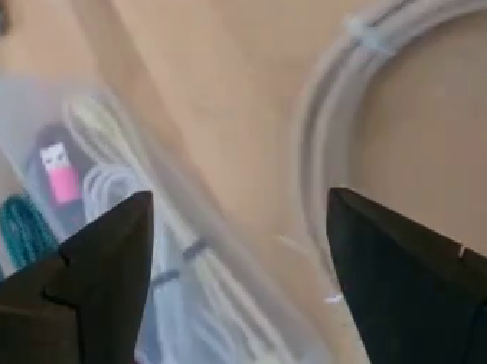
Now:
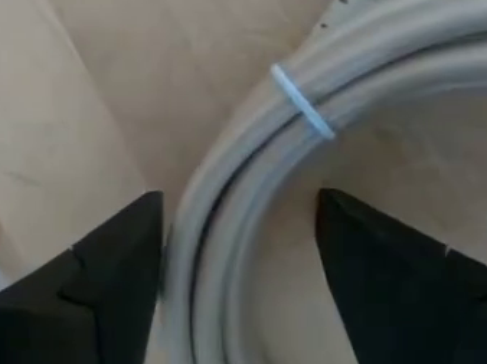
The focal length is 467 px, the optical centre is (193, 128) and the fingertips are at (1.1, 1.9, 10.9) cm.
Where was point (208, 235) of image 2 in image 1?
[313, 128]
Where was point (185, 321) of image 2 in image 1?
[299, 176]
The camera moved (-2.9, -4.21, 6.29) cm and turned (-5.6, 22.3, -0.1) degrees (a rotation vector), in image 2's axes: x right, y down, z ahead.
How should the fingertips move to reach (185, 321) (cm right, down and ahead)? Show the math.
In image 1: (299, 176)
Lens distortion: small
Without the rotation = (299, 176) rotated by (5.6, -22.3, 0.1) degrees = (114, 129)
Parallax in y = 129 - 321 = -192 px
Pixels from centre = 129 - 128 = 1 px
Depth = (focal length * move down - pixels from centre * move ahead) / parallax = (467 * (-4.21) - 1 * 6.29) / (-192) = (-1966.07 - 6.29) / (-192) = -1972.36 / (-192) = 10.3 cm
Right of the camera = (x - centre x) * depth / focal length = (185 - 193) * 10.3 / 467 = -0.2 cm
Down from the camera = (y - centre y) * depth / focal length = (321 - 128) * 10.3 / 467 = 4.3 cm
From the fingertips = (right, down, depth) - fingertips = (-0.2, 4.3, 10.3) - (1.1, 1.9, 10.9) = (-1.3, 2.4, -0.6) cm
Is that point where the fingertips would close? no
